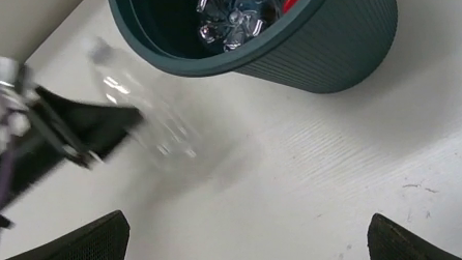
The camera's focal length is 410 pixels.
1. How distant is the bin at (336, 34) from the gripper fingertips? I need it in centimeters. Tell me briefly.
The straight-line distance between the gripper tips and the bin at (336, 34) is 24.0 cm.
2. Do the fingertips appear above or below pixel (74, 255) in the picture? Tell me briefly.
The fingertips appear above pixel (74, 255) in the picture.
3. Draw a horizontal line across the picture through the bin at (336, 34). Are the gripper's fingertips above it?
No.
